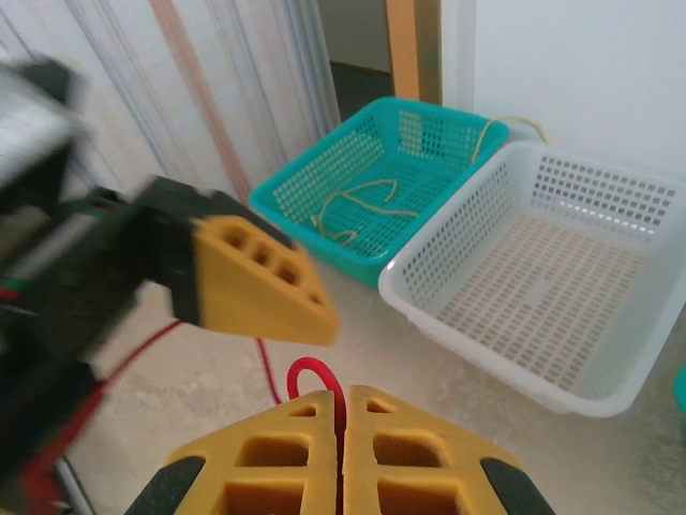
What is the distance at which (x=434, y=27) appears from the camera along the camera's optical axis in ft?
2.33

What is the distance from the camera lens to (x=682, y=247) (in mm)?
467

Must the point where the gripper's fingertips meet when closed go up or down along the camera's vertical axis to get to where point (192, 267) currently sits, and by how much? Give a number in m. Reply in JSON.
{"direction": "up", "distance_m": 0.029}

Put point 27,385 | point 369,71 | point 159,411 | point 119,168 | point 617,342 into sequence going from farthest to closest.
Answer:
point 369,71
point 119,168
point 159,411
point 617,342
point 27,385

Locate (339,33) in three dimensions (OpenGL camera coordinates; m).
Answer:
(-0.008, 1.493, -2.838)

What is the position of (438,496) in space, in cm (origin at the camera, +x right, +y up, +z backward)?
(1.4, -3.5, -6.0)

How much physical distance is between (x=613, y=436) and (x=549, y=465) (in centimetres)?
7.4

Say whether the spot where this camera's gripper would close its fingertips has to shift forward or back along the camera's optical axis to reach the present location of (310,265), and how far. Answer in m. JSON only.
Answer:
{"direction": "forward", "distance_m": 0.078}

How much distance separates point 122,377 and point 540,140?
75.1cm

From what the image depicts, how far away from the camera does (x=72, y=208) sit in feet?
0.47

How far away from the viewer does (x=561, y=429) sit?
43.7 centimetres

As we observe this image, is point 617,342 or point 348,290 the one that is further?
point 348,290

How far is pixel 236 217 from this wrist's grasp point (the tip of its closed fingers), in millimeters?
93

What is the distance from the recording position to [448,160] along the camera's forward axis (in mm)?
740

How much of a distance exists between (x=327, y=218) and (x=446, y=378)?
33.9 centimetres

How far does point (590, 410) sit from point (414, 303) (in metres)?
0.23

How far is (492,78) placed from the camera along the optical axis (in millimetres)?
703

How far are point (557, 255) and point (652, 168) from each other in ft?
0.65

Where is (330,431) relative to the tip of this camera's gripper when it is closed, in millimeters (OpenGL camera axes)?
(-2, 4, 22)

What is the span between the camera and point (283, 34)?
2.554 ft

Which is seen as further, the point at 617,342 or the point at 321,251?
the point at 321,251

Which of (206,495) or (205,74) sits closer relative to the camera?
(206,495)

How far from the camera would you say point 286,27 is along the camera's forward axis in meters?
0.78

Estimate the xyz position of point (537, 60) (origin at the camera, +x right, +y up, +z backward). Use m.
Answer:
(0.297, 0.292, -0.630)

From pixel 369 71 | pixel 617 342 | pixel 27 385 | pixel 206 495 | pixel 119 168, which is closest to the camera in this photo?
pixel 206 495

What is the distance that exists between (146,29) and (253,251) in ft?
2.03

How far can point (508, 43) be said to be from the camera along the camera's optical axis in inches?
25.41
